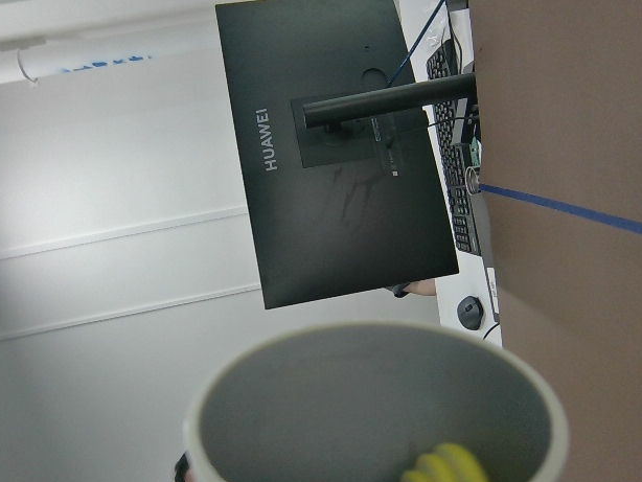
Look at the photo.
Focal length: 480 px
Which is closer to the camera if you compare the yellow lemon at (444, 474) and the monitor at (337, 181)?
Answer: It's the yellow lemon.
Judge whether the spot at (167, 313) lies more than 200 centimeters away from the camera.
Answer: yes
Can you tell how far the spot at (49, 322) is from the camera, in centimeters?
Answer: Roughly 259.6 centimeters.
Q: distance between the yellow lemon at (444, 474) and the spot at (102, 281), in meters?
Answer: They're about 2.713 meters apart.
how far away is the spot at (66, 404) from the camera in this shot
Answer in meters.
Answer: Depth: 2.668 meters.
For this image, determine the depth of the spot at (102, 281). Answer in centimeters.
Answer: Somewhere near 258.4 centimeters.
